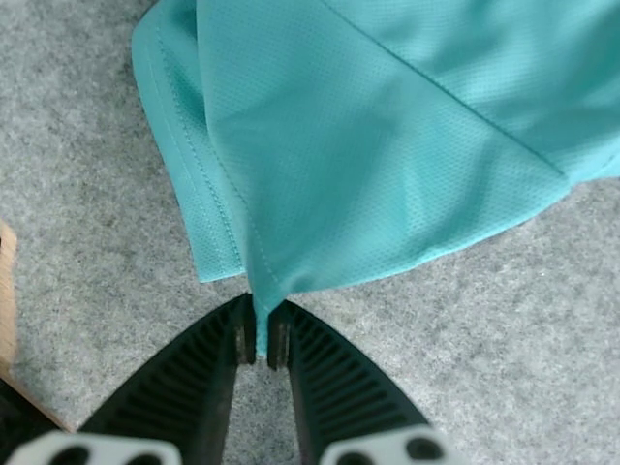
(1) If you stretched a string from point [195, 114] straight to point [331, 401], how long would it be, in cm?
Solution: ~10.6cm
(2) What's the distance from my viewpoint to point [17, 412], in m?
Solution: ~0.190m
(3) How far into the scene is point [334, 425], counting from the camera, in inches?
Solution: ~3.3in
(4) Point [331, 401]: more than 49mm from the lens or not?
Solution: yep
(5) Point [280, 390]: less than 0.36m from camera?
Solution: yep
